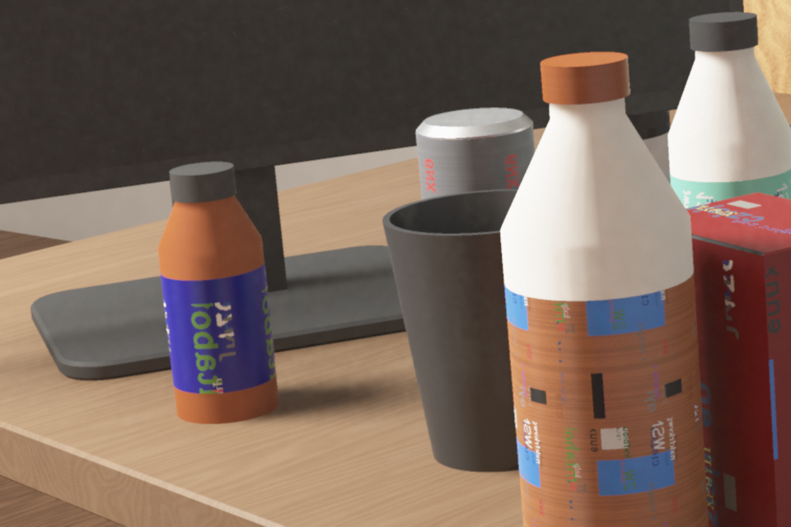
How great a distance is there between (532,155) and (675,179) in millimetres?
65

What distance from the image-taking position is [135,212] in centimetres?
539.3

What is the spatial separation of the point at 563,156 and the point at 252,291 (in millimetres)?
303

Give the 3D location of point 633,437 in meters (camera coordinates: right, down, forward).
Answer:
(0.082, 0.060, 0.756)

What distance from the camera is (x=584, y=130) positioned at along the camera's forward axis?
2.460 feet

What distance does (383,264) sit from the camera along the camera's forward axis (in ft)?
4.144

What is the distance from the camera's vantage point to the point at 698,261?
79.4cm

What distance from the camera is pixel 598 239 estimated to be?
2.428ft

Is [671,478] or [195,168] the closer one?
[671,478]

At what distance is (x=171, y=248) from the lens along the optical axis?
1016 mm

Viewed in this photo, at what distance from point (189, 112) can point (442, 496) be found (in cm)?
35.3

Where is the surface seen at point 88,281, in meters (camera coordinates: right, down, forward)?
(-0.186, 0.011, 1.331)

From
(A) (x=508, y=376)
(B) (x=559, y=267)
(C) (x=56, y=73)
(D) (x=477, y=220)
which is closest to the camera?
(B) (x=559, y=267)

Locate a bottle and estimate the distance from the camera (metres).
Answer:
[602, 318], 0.745 metres

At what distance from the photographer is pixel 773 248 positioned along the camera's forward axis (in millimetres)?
766

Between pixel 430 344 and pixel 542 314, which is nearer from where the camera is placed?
pixel 542 314

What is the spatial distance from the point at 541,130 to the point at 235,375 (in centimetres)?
70.1

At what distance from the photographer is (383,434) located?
991 millimetres
